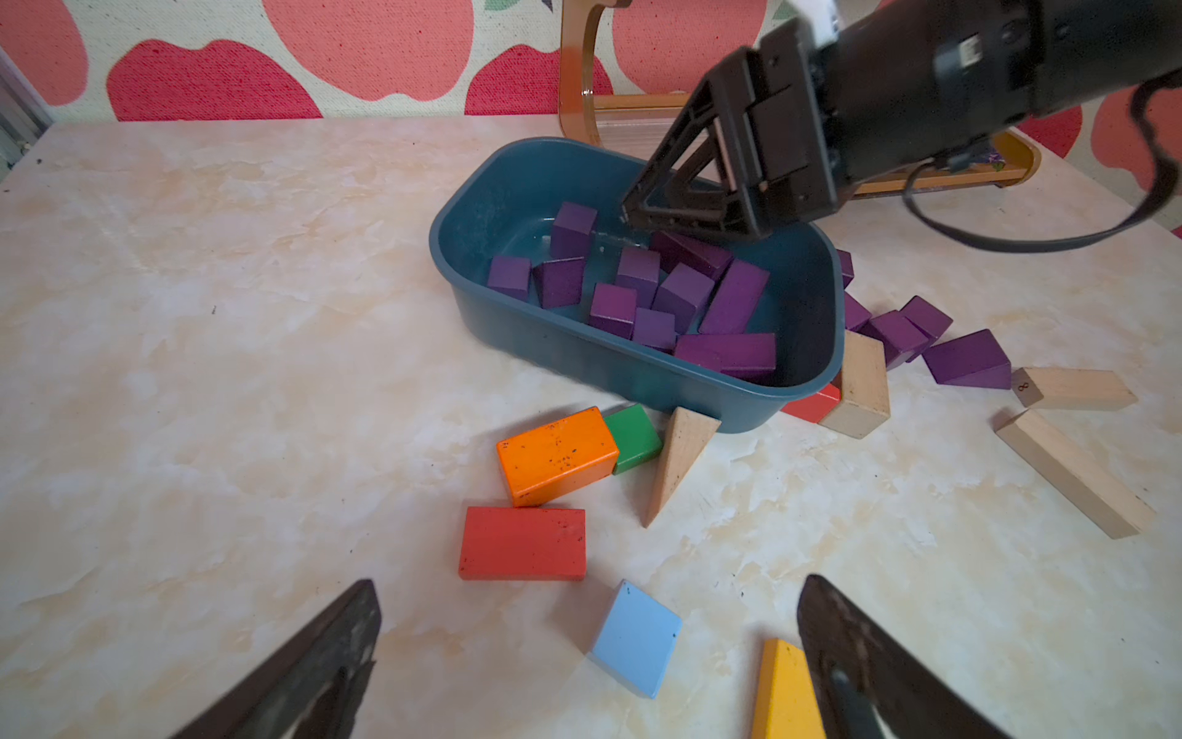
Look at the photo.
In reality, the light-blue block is 3.0 centimetres wide.
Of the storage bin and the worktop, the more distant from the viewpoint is the worktop.
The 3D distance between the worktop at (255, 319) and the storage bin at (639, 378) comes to 25.6 centimetres.
